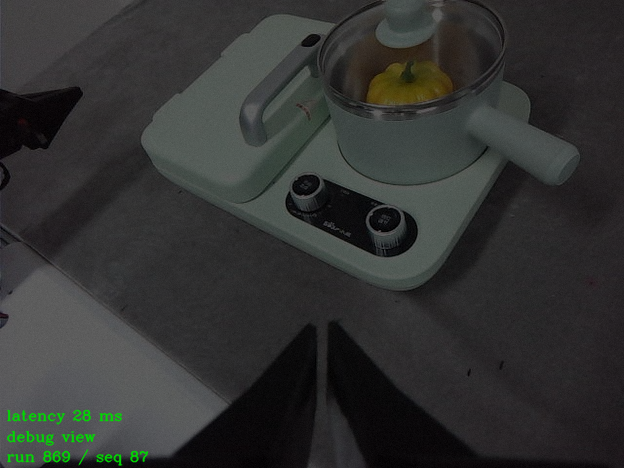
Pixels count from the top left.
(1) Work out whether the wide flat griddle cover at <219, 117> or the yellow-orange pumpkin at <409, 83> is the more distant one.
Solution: wide flat griddle cover
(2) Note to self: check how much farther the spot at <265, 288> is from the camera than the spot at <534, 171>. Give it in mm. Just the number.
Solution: 117
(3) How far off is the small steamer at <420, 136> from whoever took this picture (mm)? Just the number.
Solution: 353
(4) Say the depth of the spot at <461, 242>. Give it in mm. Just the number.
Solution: 421
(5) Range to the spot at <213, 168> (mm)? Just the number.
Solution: 431
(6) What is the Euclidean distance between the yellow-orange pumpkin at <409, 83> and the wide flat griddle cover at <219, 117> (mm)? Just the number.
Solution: 201
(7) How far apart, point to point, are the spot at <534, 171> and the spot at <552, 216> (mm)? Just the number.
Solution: 113
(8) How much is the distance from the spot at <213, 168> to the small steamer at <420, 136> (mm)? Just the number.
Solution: 202
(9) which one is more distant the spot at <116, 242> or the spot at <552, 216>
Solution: spot at <116, 242>
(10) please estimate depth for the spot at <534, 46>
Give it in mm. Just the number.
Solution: 552
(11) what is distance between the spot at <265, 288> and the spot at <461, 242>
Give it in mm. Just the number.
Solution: 197
